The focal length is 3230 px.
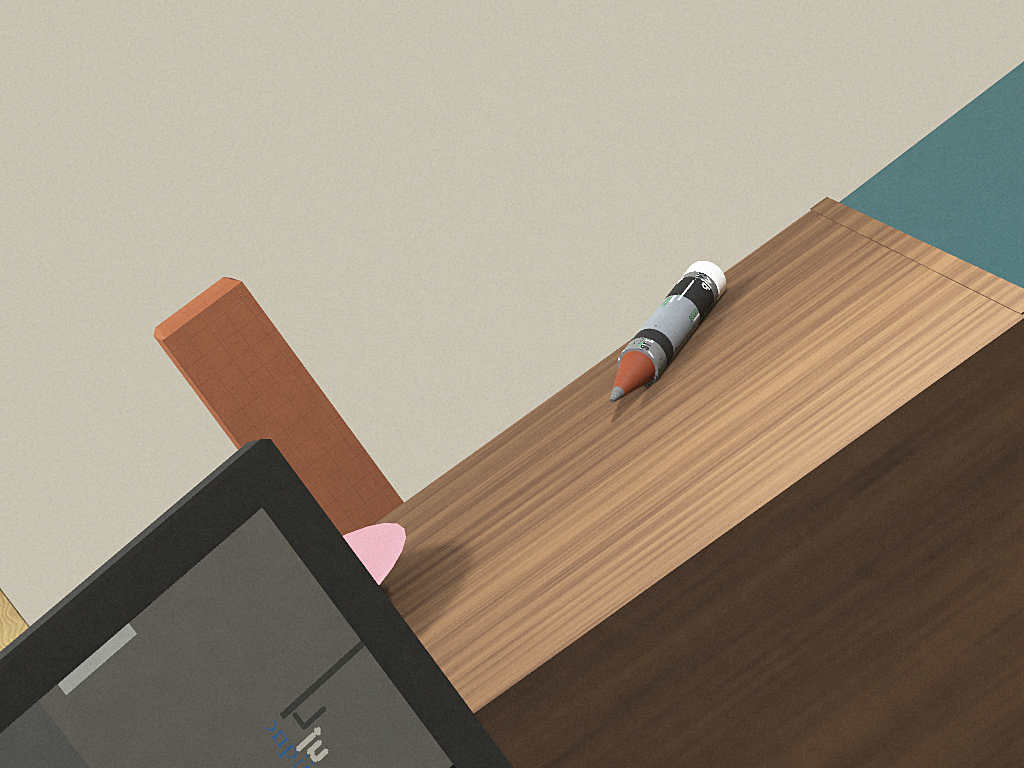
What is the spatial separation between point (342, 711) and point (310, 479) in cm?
145.0

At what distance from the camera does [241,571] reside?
1.794 feet

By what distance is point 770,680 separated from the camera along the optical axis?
0.87 m

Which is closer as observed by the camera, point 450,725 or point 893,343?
point 450,725

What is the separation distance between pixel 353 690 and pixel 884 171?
5042mm

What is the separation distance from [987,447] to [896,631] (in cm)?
5.6

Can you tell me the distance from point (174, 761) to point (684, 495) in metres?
0.40

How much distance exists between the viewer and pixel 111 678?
533mm

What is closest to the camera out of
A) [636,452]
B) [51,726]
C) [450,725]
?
[51,726]

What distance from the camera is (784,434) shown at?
2.984ft

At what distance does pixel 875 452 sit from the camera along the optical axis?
864 mm

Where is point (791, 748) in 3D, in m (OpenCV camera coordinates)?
(0.076, 0.099, 0.875)

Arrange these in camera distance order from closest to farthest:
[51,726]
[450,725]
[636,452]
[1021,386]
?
[51,726] < [450,725] < [1021,386] < [636,452]

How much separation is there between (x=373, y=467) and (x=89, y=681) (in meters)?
1.48

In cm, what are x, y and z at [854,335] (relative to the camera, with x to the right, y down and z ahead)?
(10.1, -1.4, 95.4)

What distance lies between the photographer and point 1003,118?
533.0cm

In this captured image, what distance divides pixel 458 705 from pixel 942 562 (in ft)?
1.09

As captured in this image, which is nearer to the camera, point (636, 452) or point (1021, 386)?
point (1021, 386)

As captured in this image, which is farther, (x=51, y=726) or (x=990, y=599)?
(x=990, y=599)

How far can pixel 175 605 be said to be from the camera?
0.54 m

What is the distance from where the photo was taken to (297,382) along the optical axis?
1993 mm

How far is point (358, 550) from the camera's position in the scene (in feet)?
3.44

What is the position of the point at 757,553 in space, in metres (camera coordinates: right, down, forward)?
(0.066, 0.045, 0.865)
